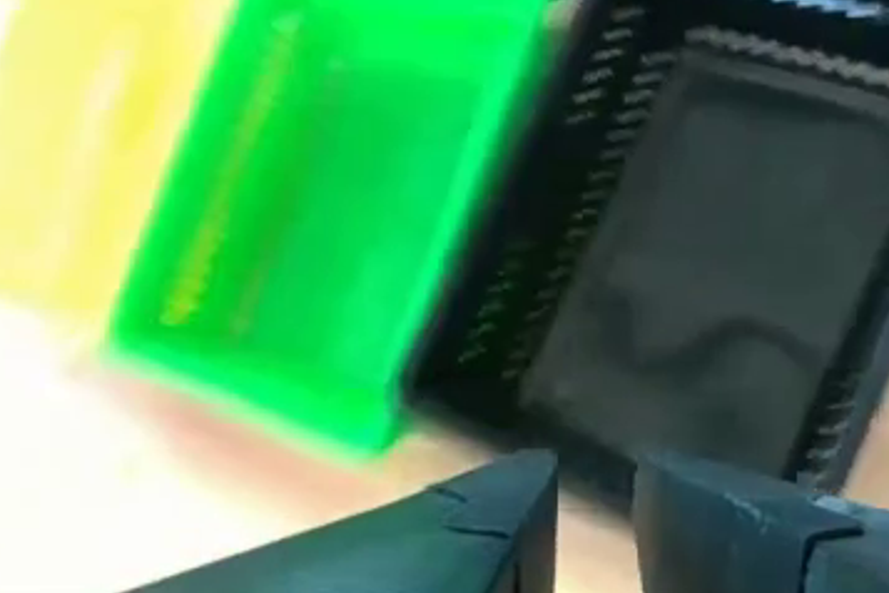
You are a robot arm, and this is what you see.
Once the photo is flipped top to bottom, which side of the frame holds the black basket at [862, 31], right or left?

right

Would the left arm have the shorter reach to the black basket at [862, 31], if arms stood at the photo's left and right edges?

no

